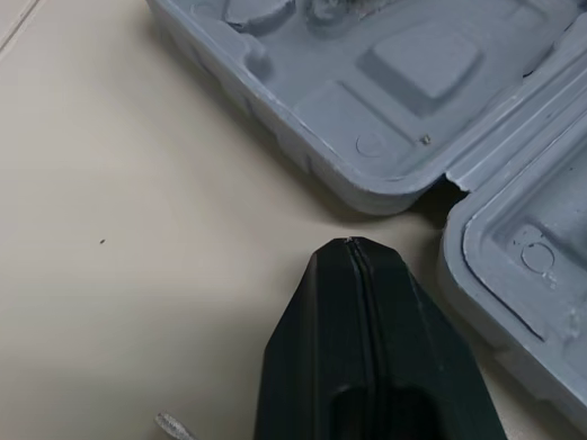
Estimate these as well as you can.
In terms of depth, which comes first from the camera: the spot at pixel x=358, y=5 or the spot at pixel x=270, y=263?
The spot at pixel x=270, y=263
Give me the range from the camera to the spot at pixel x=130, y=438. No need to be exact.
10 centimetres
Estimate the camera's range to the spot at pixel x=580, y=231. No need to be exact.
10 centimetres
